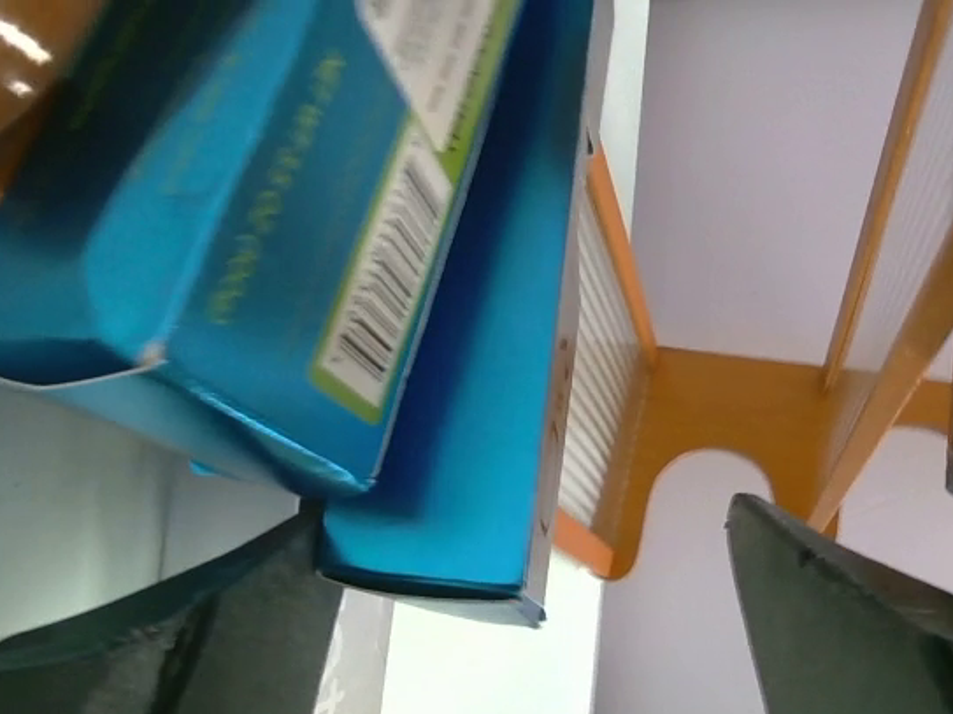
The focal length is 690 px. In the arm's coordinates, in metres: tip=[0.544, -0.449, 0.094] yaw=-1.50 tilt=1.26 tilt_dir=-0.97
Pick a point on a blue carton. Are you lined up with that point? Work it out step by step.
Blue carton: at (214, 241)
Where the gripper would land if lowered vertically: (481, 498)
Gap right in the picture ≈ -0.061 m
Gap up in the picture ≈ 0.063 m
Picture right, in the arm's axes = (cos(yaw), sin(yaw)) = (cos(-1.50), sin(-1.50)) = (0.071, -0.997)
Picture up, in the arm's axes = (-sin(yaw), cos(yaw)) = (0.997, 0.071)
Move = gap right * picture right + gap up * picture up = -0.061 * (0.071, -0.997) + 0.063 * (0.997, 0.071) = (0.058, 0.065) m
Target = tip + move = (0.544, -0.449) + (0.058, 0.065) = (0.602, -0.384) m
Length of the move = sqrt(0.058^2 + 0.065^2) = 0.087 m
Lined up (within 0.02 m)? 0.087 >= 0.02, so no
